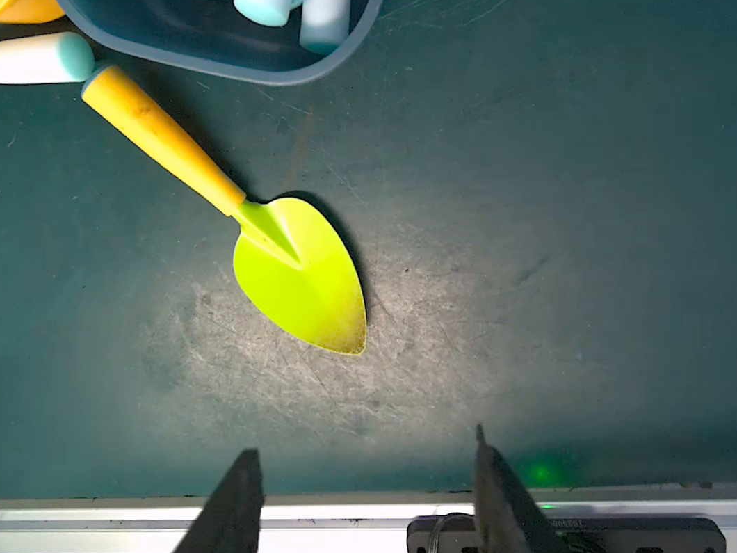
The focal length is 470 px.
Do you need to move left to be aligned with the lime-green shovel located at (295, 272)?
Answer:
Yes.
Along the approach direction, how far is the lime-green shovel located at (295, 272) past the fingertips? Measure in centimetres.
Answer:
~18.9 centimetres.
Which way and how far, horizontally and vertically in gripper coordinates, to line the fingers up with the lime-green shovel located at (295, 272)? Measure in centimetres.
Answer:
Left by 4.5 centimetres / down by 7.1 centimetres.
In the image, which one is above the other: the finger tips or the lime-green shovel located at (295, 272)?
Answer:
The lime-green shovel located at (295, 272).
